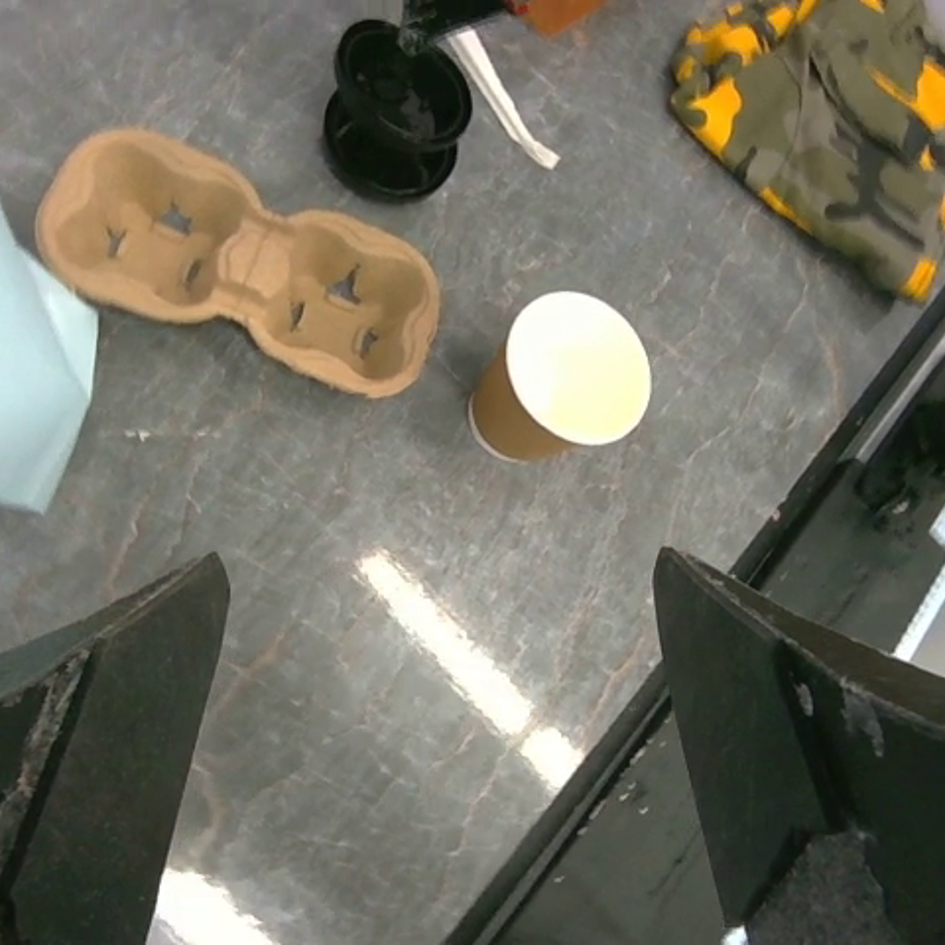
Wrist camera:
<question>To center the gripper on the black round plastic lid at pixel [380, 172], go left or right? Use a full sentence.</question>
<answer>Relative to my fingers, the black round plastic lid at pixel [380, 172] is on my left.</answer>
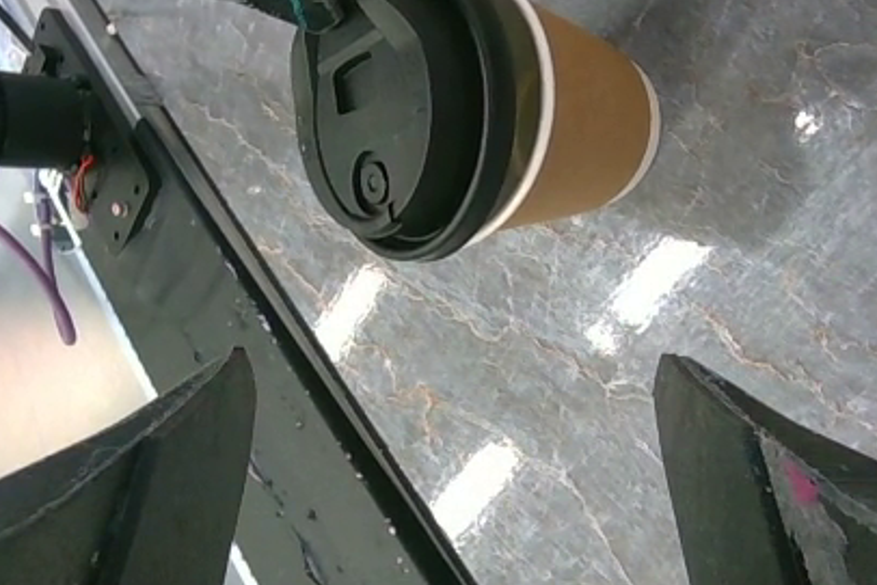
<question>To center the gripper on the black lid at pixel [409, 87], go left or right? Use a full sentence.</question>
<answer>Relative to my fingers, the black lid at pixel [409, 87] is on my left.</answer>
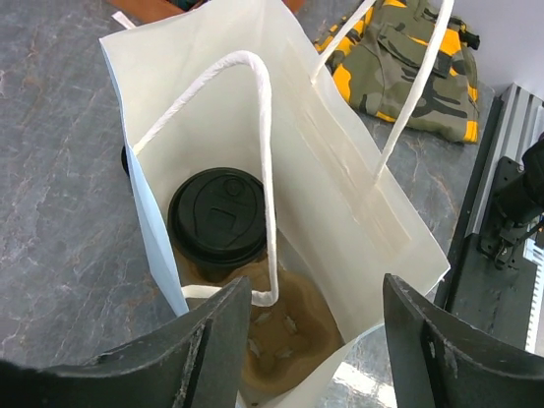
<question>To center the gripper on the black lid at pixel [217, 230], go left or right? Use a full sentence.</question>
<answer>Relative to my fingers, the black lid at pixel [217, 230] is on my left.</answer>
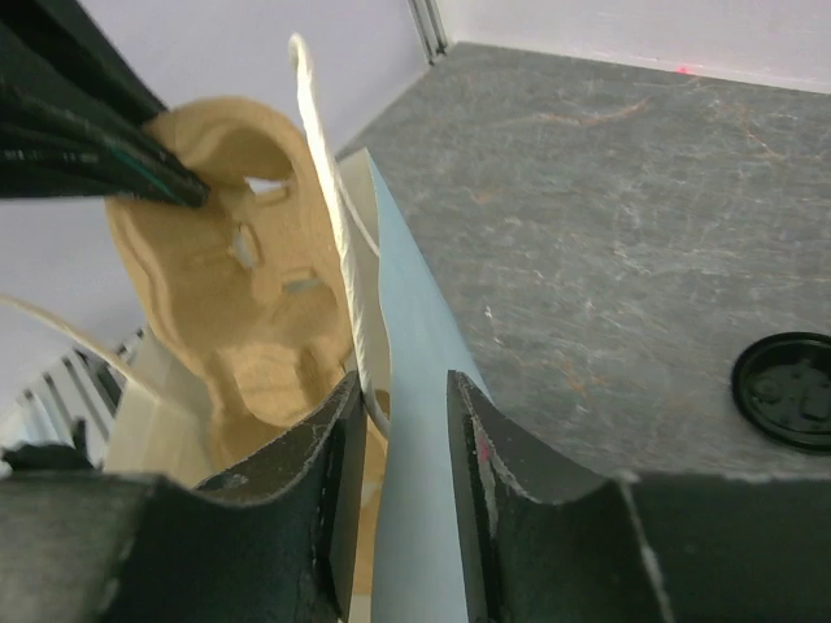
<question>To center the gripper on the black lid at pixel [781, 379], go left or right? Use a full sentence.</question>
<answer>Relative to my fingers, the black lid at pixel [781, 379] is on my right.</answer>
